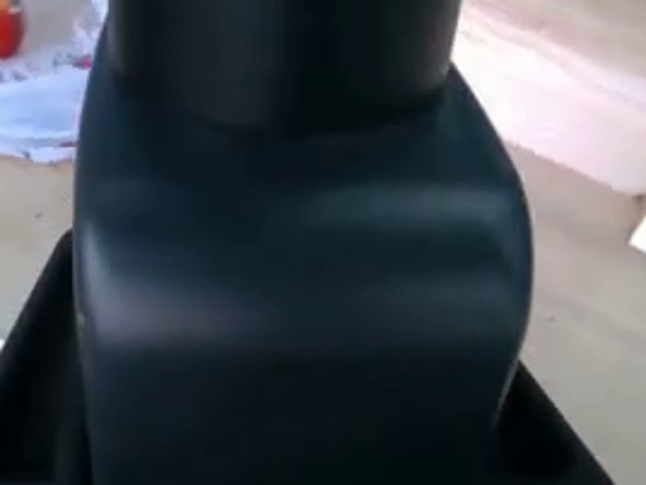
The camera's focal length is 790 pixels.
Any idea how far the black bottle at pixel (288, 201) is from point (357, 428)? (in inches)
Answer:
0.8 inches
If you stretched a string from point (112, 370) straight to point (292, 360), how long would it be? (in inches)
Answer:
0.6 inches
Tell me the distance from the viewpoint to point (623, 459). (in inches)
Answer:
14.9 inches
Would the black bottle at pixel (288, 201) be more than 1.3 inches from the camera in this shot?
Answer:
yep
How much distance separates the camera from point (292, 360)? (in inches)
Answer:
2.5 inches
